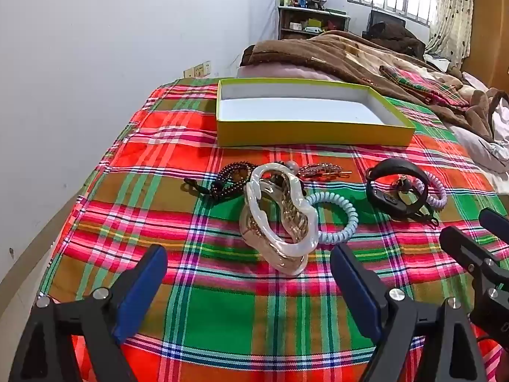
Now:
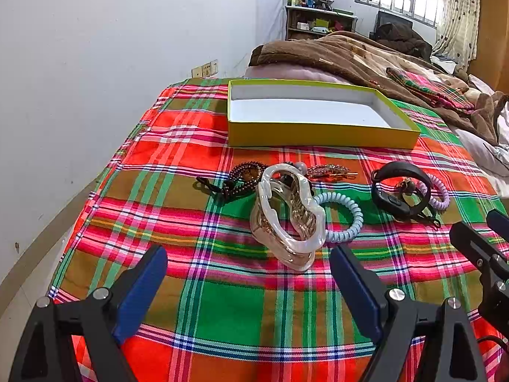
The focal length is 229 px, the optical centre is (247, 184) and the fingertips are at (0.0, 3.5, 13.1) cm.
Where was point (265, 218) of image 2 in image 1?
[253, 220]
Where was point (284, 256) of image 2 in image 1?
[275, 260]
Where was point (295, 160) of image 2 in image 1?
[286, 159]
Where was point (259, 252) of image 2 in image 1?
[249, 255]
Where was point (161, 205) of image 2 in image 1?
[148, 208]
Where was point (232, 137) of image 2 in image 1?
[222, 136]
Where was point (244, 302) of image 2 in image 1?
[234, 308]
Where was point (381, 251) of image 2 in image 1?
[378, 252]
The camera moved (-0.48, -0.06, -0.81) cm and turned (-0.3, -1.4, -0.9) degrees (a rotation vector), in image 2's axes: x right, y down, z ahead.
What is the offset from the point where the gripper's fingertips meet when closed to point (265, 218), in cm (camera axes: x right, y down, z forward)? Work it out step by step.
Same point in image 1: (253, 220)
Lens distortion: small
Corrected for the turn = (253, 220) rotated by (0.3, 1.4, 0.9) degrees = (258, 219)
Disparity in x = 258 - 265 = -7 px, too small to triangulate
Estimated depth ≈ 15.9 cm
Right of the camera = (x - centre x) * depth / focal length = (265 - 247) * 15.9 / 229 = 1.2 cm
Down from the camera = (y - centre y) * depth / focal length = (218 - 184) * 15.9 / 229 = 2.4 cm
Offset = (right, down, depth) - fingertips = (1.2, 2.4, 15.9) - (0.0, 3.5, 13.1) = (1.2, -1.1, 2.8) cm
If I closed now, would that point be between the fingertips? no
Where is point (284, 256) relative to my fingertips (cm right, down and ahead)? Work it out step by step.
Same point in image 1: (275, 260)
Lens distortion: small
Corrected for the turn = (275, 260) rotated by (0.3, 1.4, 0.9) degrees = (279, 259)
Disparity in x = 279 - 284 = -5 px, too small to triangulate
Estimated depth ≈ 15.3 cm
Right of the camera ≈ 2.6 cm
Down from the camera ≈ 5.1 cm
Offset = (right, down, depth) - fingertips = (2.6, 5.1, 15.3) - (0.0, 3.5, 13.1) = (2.6, 1.6, 2.2) cm
If I closed now, would that point be between the fingertips? no
